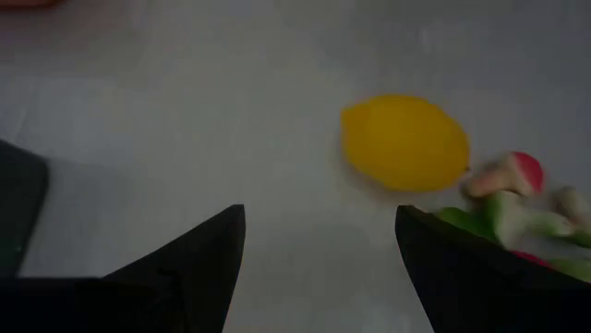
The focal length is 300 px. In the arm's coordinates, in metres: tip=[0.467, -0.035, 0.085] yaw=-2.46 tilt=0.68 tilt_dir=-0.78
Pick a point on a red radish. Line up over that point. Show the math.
Red radish: pixel (515, 175)
Going straight down, the gripper lands at: (326, 243)
Offset right in the picture: about 0.103 m
Offset up in the picture: about 0.032 m
Picture right, in the arm's axes = (cos(yaw), sin(yaw)) = (cos(-2.46), sin(-2.46)) = (-0.777, -0.630)
Picture up, in the arm's axes = (-sin(yaw), cos(yaw)) = (0.630, -0.777)
Move = offset right * picture right + offset up * picture up = 0.103 * (-0.777, -0.630) + 0.032 * (0.630, -0.777) = (-0.060, -0.090) m
Goal = tip + move = (0.467, -0.035) + (-0.060, -0.090) = (0.407, -0.125) m
Distance to move = sqrt((-0.060)^2 + (-0.090)^2) = 0.108 m
Lined up before moving (within 0.02 m)? 0.108 >= 0.02, so no
